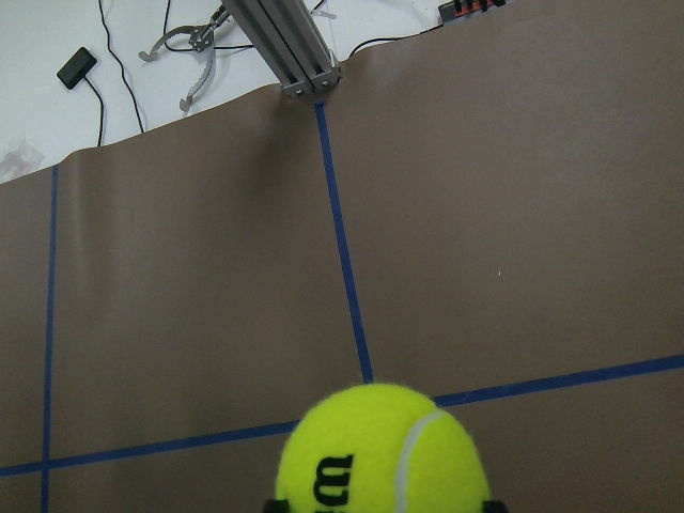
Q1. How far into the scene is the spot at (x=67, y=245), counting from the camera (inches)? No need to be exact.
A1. 26 inches

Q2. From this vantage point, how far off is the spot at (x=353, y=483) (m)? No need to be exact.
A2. 0.15 metres

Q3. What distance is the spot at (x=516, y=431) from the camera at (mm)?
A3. 428 millimetres

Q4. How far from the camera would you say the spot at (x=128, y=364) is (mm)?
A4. 571 millimetres

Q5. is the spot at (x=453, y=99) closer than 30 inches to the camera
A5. yes

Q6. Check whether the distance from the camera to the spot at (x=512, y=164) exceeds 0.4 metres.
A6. yes

